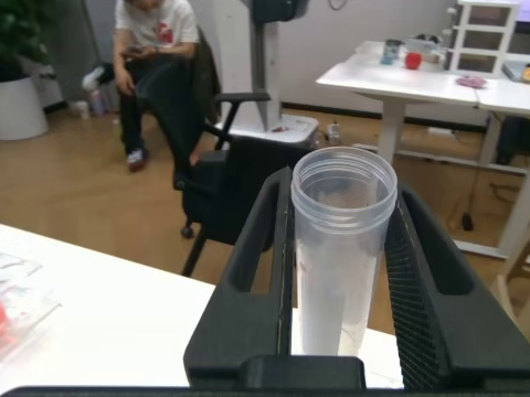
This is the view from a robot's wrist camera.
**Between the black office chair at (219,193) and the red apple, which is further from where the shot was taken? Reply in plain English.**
The red apple, I'd say.

